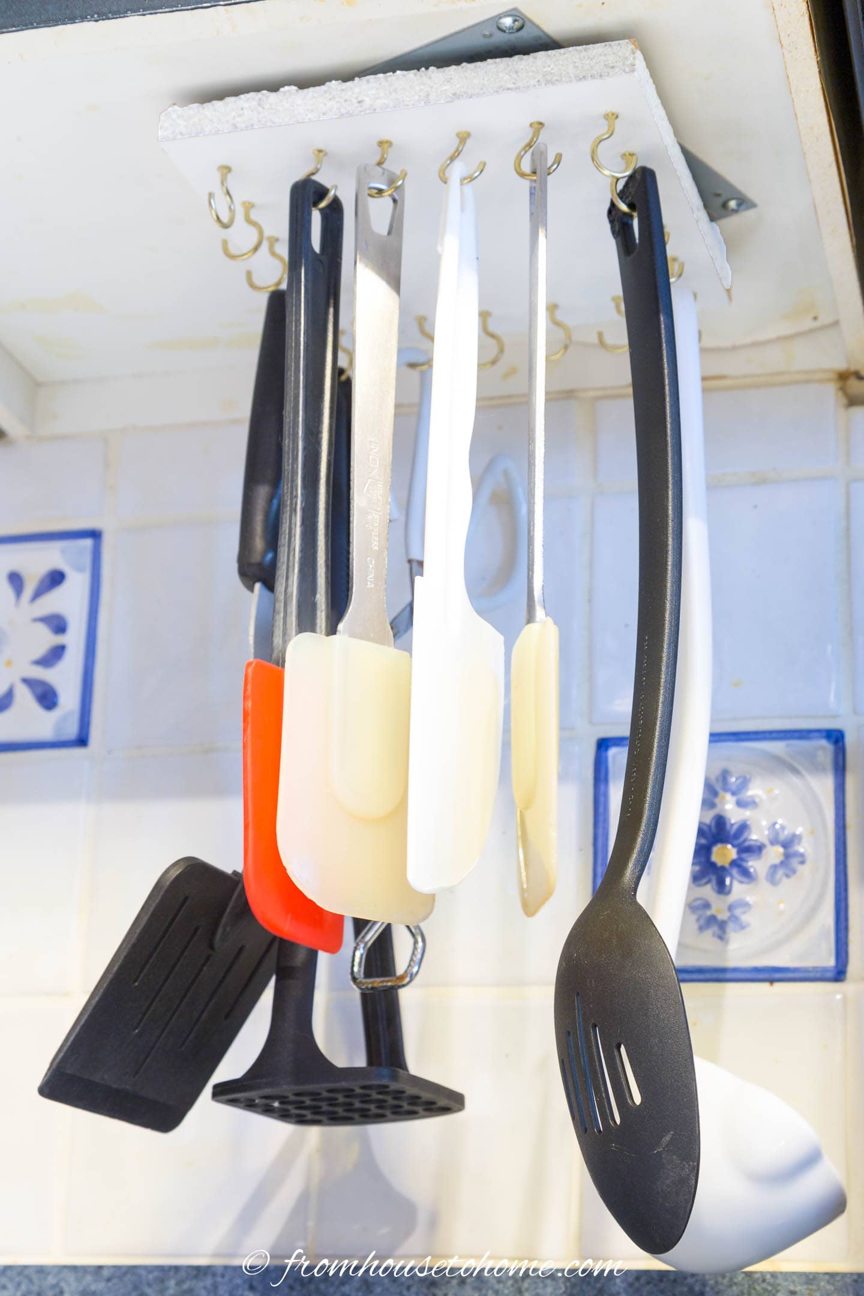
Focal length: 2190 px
Of the white ladle and the cream silicone spatula at [536, 626], the one you would call bigger is the white ladle.
